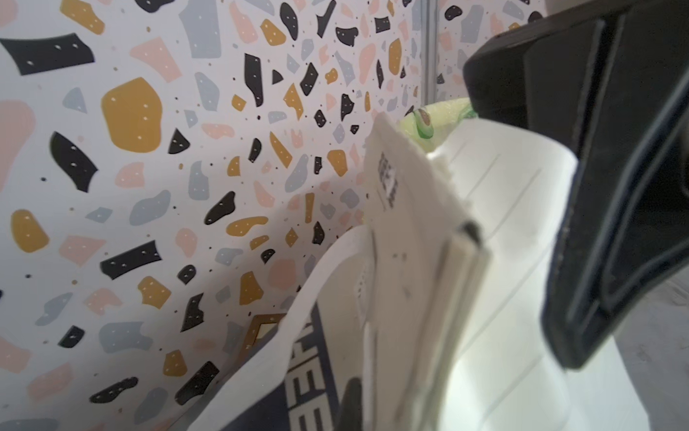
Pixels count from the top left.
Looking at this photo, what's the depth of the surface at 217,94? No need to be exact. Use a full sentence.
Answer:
From where the picture was taken, the surface at 217,94 is about 16 inches away.
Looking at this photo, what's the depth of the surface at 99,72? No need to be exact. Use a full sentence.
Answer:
From where the picture was taken, the surface at 99,72 is about 12 inches away.
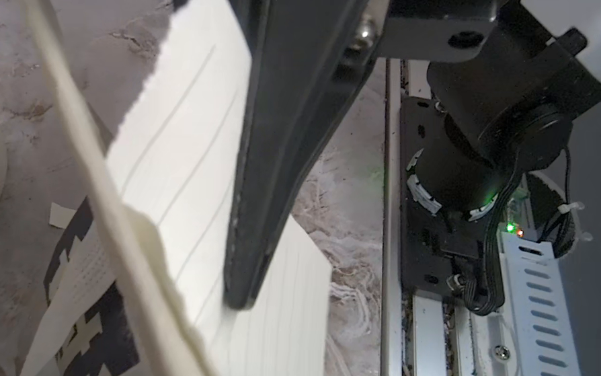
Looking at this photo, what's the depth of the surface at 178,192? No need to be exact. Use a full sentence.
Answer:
From where the picture was taken, the surface at 178,192 is about 3 inches away.
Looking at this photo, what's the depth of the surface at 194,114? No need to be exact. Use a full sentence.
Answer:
From where the picture was taken, the surface at 194,114 is about 3 inches away.
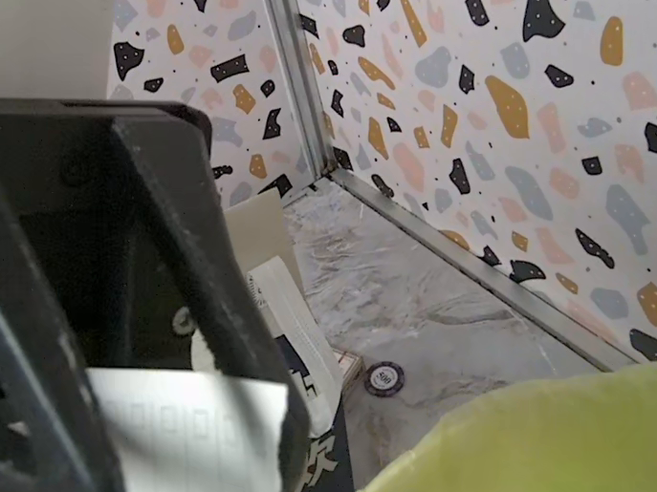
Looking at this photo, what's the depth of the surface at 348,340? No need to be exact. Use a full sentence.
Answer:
From where the picture was taken, the surface at 348,340 is about 27 inches away.
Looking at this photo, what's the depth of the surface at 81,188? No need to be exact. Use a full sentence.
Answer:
From where the picture was taken, the surface at 81,188 is about 5 inches away.
